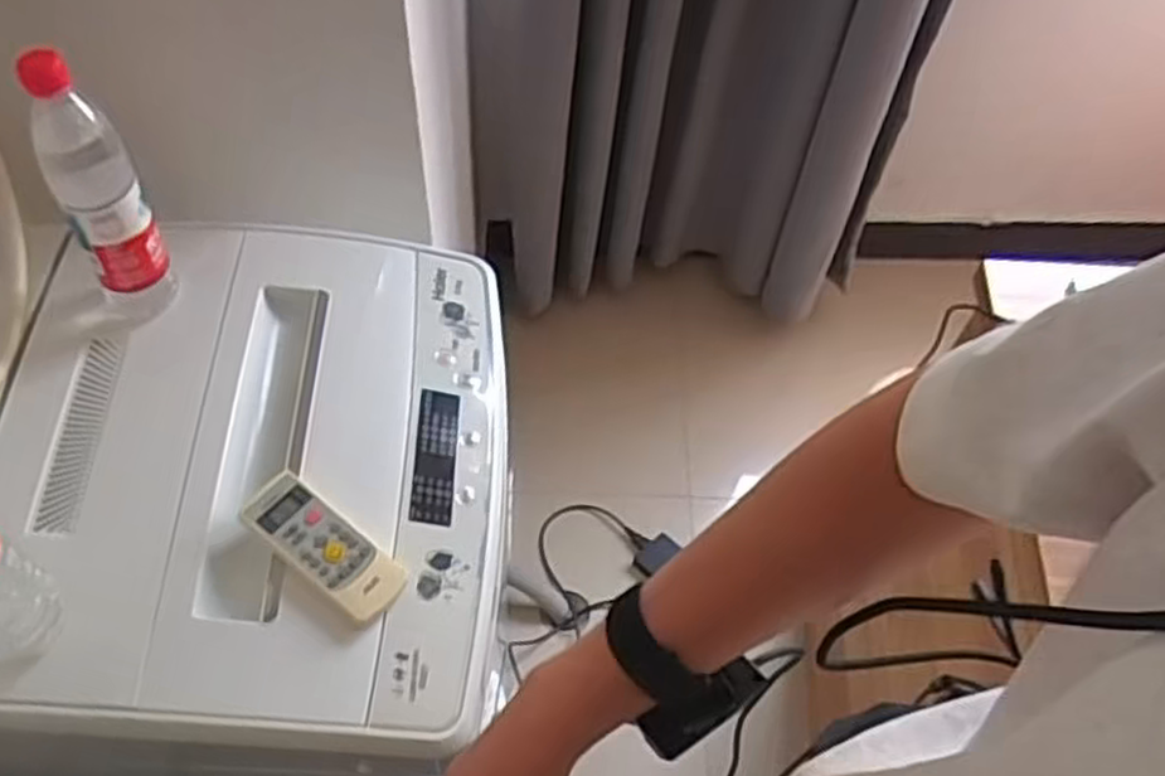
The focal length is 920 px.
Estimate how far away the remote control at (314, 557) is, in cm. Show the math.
Edge pixels: (259, 491), (390, 608)
Actual span across the view ≈ 13.2 cm
Span in pixels = √((390 − 259)² + (608 − 491)²) = 176 px
Depth = focal length × actual span / span in pixels = 920 × 13.2 / 176 = 69.0 cm
